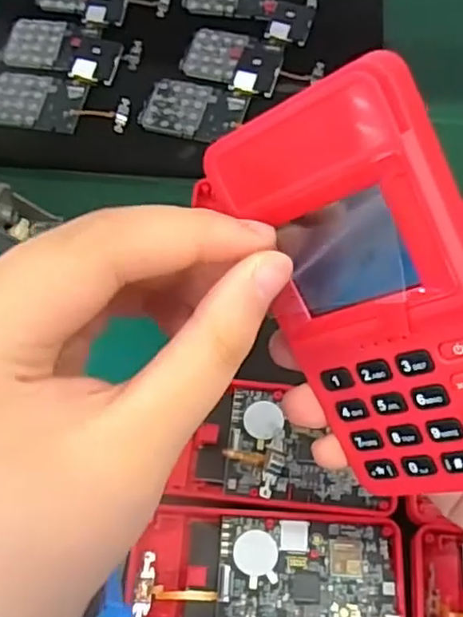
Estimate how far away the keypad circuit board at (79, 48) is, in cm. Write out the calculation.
Endpoints: (6, 38), (137, 65)
True size ≈ 11.4 cm
Size in pixels = √((137 − 6)² + (65 − 38)²) = 134 px
Focal length ≈ 640 px
Distance = focal length × true size / size in pixels = 640 × 11.4 / 134 = 54.4 cm
